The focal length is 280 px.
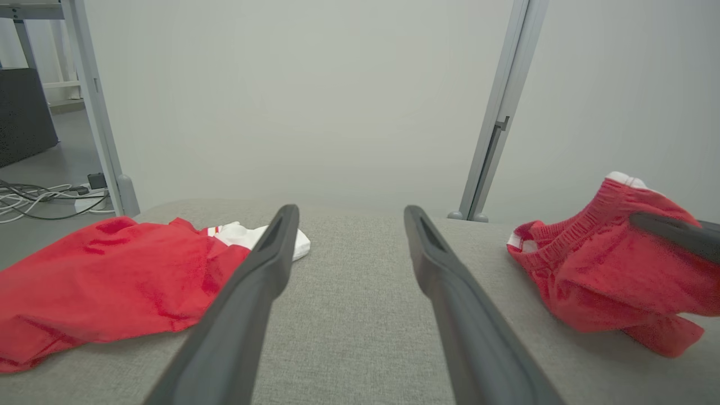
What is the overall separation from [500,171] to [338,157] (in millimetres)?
415

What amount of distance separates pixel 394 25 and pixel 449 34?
11.9 centimetres

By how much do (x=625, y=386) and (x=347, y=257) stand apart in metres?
0.27

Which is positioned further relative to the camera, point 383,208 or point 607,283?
point 383,208

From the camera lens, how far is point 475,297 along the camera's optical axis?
6.7 cm

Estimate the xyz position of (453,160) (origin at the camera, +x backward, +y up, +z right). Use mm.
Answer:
(-694, 90, 234)

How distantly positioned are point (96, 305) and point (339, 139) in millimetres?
561

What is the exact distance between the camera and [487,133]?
664mm

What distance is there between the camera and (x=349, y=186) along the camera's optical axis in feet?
2.44

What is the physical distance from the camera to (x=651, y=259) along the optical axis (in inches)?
7.27

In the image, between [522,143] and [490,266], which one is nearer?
[490,266]

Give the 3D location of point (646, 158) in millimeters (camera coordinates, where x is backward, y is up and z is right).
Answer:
(-650, 95, 708)

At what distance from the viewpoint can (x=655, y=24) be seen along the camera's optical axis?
0.53m

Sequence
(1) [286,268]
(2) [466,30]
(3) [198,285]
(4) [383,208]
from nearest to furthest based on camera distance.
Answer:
(1) [286,268]
(3) [198,285]
(2) [466,30]
(4) [383,208]

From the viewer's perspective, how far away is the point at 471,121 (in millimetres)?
651

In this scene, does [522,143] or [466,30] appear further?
[522,143]

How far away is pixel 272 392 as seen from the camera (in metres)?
0.19

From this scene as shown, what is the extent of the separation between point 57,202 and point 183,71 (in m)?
0.95

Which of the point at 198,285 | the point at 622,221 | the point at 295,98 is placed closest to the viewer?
the point at 622,221

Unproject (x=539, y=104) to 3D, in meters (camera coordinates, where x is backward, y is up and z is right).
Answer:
(-0.624, 0.213, 0.412)

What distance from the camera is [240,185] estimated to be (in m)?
0.77

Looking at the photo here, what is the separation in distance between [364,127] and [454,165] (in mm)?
248

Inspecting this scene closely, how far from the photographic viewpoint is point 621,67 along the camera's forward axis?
0.57 m
